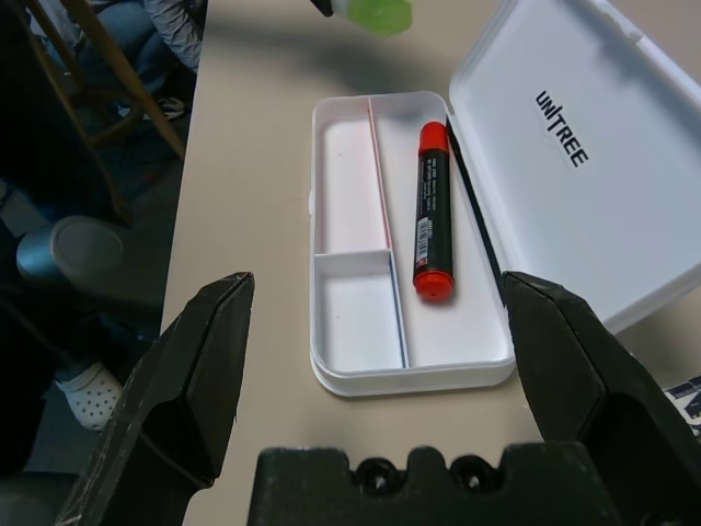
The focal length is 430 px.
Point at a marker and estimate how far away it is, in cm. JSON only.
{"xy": [434, 282], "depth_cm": 19.0}
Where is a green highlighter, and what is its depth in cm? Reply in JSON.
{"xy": [383, 16], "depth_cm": 24.7}
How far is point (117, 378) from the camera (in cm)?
90.8
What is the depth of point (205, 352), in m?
0.09
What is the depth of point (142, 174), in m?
1.49
